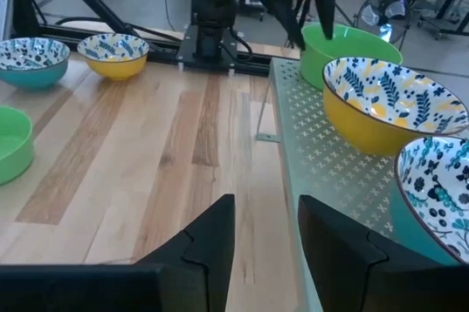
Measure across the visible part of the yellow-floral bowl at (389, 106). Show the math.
Real size: about 11.7 cm
Edge pixels: (324, 106), (464, 106)
Size in pixels = 464 - 324 = 140 px
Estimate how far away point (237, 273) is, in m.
0.299
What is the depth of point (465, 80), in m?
2.837
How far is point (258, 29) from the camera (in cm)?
308.3
